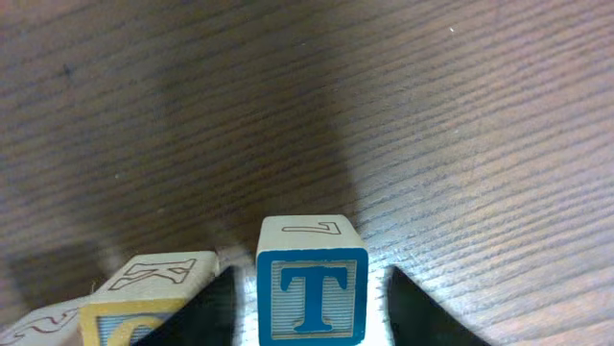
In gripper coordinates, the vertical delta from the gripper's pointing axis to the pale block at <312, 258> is 17 mm up.
